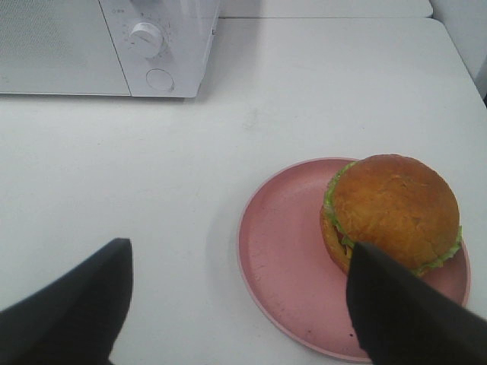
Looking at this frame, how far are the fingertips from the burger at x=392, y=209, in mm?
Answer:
Around 208 mm.
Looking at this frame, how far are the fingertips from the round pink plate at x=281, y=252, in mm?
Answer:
Around 269 mm.
